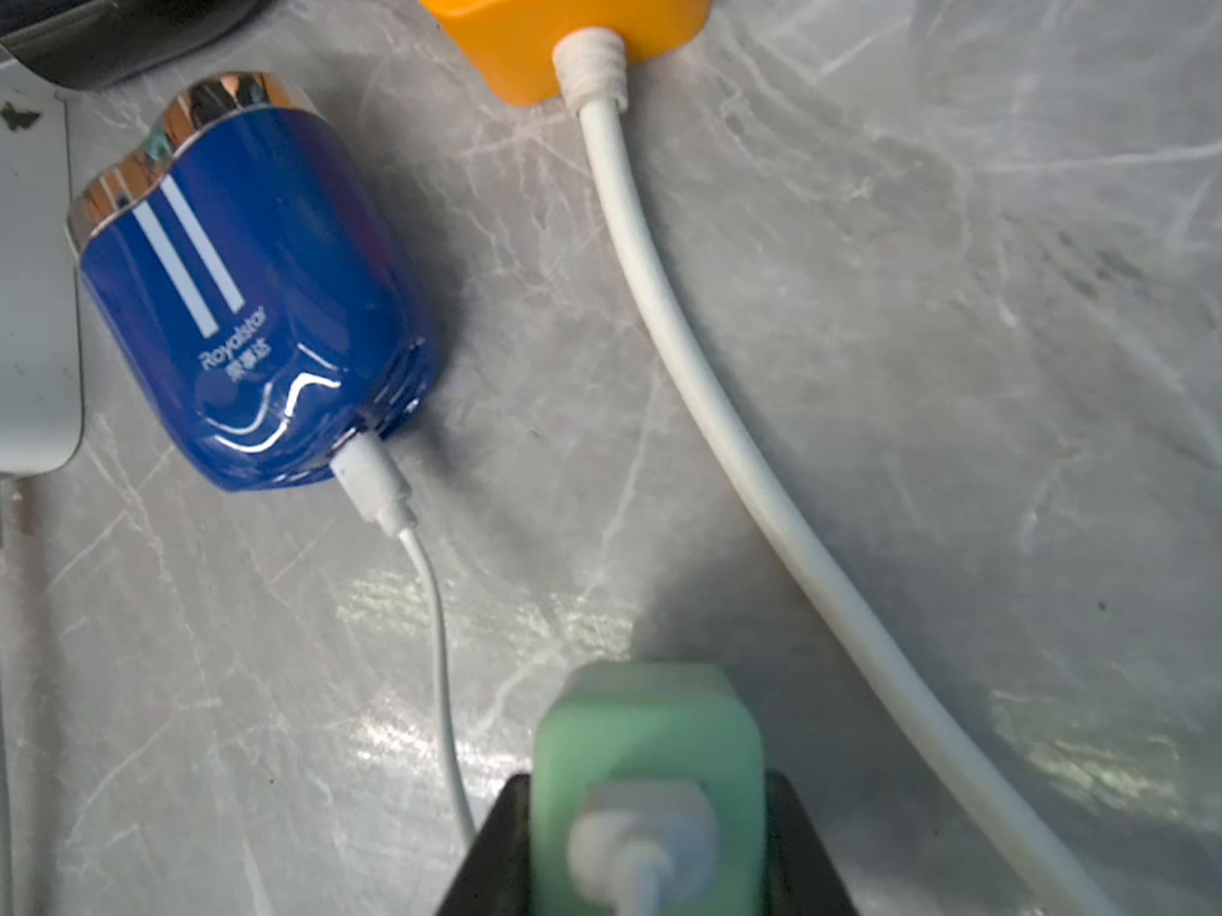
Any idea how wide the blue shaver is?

2.1 in.

